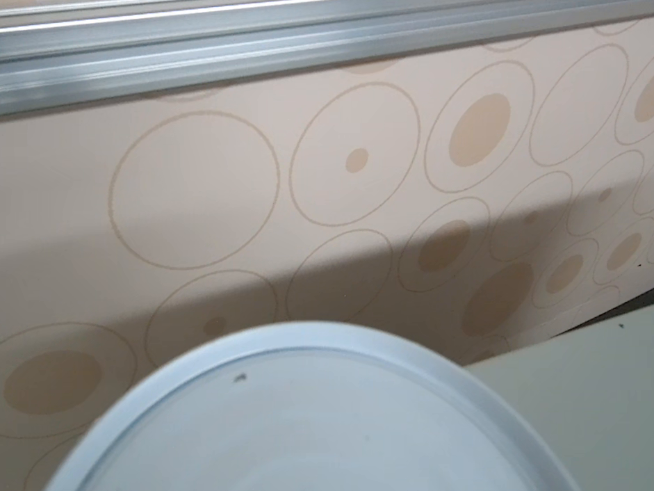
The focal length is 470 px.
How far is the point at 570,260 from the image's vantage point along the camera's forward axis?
0.578m

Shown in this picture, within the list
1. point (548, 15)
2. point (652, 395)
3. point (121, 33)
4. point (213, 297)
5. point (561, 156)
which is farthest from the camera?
point (561, 156)

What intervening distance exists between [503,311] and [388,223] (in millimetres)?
271

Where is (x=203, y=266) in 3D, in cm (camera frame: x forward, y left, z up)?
(30.9, 8.3, -1.3)

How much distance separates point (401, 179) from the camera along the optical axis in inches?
14.01

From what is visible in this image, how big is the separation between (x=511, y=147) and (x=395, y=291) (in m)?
0.154

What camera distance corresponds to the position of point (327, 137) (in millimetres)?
299

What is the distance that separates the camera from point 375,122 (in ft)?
1.025

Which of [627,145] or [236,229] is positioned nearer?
[236,229]

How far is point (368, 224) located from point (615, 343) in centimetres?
21.4

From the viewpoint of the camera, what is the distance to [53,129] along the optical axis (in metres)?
0.216

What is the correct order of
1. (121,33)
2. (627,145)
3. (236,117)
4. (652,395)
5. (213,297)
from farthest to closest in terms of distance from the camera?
(627,145) > (213,297) > (236,117) > (121,33) > (652,395)

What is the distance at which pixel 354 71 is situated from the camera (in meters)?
0.281

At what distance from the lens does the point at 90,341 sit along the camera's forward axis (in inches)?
11.74

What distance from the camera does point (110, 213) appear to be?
25.5cm

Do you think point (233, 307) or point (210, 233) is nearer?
point (210, 233)

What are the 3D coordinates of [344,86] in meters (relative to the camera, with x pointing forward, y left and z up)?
(0.284, -0.010, 0.090)

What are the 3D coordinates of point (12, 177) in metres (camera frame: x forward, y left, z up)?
(0.220, 0.152, 0.030)

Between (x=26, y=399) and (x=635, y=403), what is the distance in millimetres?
336

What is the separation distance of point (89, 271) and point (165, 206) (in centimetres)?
5.8

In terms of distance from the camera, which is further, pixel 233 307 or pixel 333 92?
pixel 233 307

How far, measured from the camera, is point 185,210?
27.8 cm

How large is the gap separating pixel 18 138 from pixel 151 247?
92 millimetres
